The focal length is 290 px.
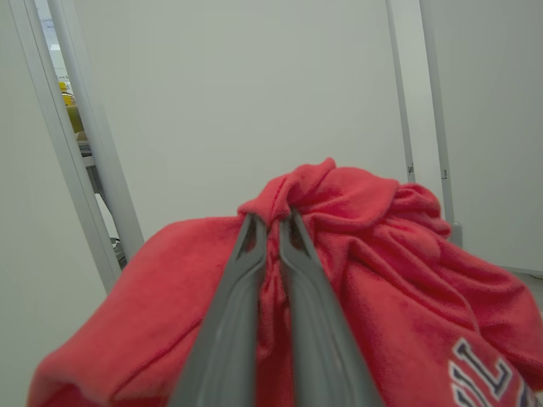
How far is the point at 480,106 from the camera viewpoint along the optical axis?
0.775 meters

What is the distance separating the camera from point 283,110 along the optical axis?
72.3 centimetres

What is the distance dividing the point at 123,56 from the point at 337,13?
2.072ft

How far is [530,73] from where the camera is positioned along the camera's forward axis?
2.225 feet

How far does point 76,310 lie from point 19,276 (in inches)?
3.76

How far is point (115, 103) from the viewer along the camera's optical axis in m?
0.501

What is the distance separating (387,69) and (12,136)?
961mm

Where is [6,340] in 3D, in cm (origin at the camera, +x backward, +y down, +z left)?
(-39.3, 19.6, 37.9)

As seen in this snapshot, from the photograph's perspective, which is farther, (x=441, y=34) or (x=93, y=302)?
(x=441, y=34)

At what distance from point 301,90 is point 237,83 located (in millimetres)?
195

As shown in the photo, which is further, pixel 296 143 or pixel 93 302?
pixel 296 143

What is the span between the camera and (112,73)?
49.9cm

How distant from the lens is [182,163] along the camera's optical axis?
570 millimetres

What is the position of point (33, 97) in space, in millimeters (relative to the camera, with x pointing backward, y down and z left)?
(-429, -158, 353)

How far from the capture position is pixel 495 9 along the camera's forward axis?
0.695 metres

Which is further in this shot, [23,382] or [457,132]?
[457,132]

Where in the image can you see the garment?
[404,274]

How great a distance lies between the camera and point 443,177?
87.7cm
